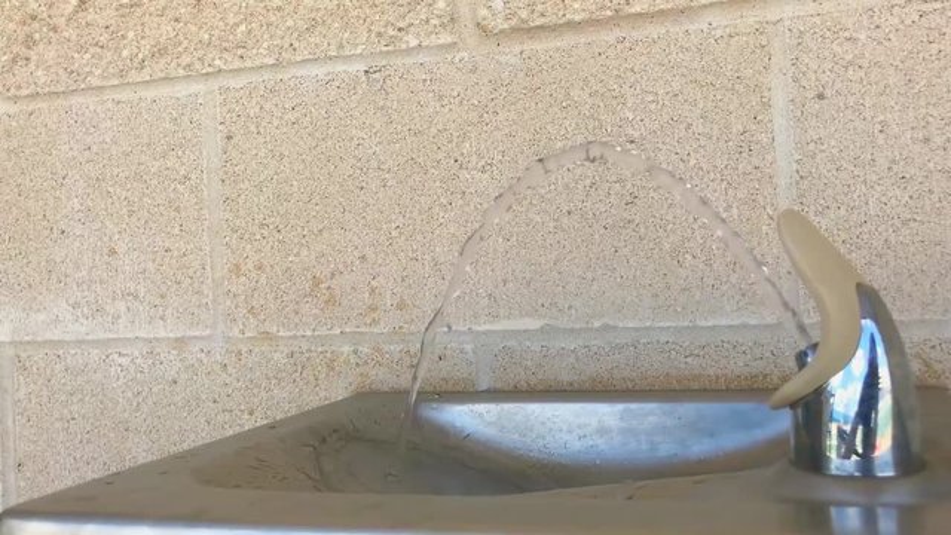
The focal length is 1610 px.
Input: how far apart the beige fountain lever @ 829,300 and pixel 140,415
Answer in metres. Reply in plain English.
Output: It comes to 0.452 metres.
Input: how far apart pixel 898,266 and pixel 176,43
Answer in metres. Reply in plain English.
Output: It comes to 0.430 metres.
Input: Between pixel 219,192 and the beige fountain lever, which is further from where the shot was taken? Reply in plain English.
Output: Pixel 219,192 is further.
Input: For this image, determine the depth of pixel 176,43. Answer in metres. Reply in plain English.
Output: 0.942 metres, roughly.
